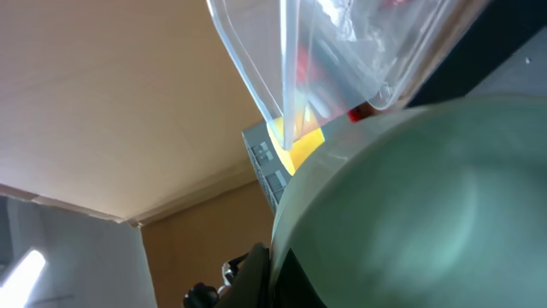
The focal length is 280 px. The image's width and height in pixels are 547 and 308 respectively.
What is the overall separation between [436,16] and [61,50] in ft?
1.96

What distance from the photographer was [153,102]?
0.72 m

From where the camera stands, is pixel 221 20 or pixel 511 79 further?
pixel 221 20

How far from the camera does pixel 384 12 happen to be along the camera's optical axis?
7.13 inches

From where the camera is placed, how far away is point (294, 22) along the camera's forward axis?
11.8cm

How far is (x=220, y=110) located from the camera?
87.8 centimetres

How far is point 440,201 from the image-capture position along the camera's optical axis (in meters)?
0.13

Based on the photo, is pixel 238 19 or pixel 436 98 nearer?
pixel 436 98

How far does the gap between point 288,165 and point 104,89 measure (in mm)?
502

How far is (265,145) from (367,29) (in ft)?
2.01

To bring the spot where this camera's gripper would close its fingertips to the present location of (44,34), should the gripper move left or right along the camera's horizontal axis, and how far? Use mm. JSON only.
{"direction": "left", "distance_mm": 383}

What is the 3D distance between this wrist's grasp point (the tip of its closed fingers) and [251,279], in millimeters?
29

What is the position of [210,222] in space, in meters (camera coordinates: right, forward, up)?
(-0.275, 1.263, -0.314)

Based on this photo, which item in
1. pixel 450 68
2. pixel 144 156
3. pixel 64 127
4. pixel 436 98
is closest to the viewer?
pixel 450 68

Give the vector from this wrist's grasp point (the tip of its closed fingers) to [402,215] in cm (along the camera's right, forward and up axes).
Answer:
(6.3, 3.7, 0.5)

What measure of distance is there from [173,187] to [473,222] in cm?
118.9

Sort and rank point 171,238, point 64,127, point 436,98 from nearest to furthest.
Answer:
point 436,98, point 64,127, point 171,238

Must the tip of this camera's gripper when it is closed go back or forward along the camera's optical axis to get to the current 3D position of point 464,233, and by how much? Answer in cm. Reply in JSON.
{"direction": "forward", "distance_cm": 3.6}

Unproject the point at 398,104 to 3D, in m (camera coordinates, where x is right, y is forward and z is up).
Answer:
(0.111, 0.241, 0.042)

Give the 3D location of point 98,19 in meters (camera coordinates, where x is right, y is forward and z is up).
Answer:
(-0.304, 0.484, 0.236)

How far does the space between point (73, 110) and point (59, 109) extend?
0.086 ft

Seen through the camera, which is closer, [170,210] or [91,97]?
[91,97]

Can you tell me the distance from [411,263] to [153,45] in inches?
24.14

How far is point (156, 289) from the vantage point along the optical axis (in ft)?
3.84

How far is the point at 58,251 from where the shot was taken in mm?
2425

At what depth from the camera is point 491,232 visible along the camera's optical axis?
0.415 feet

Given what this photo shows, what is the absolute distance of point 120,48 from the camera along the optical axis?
551 millimetres
